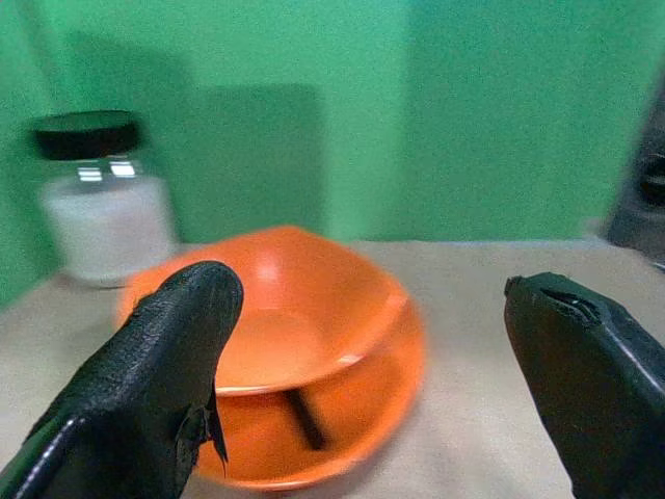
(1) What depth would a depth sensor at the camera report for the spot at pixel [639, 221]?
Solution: Approximately 75 cm
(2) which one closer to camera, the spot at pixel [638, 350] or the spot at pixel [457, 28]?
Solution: The spot at pixel [638, 350]
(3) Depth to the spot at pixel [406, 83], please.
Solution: Approximately 42 cm
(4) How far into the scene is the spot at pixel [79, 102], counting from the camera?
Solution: Approximately 44 cm
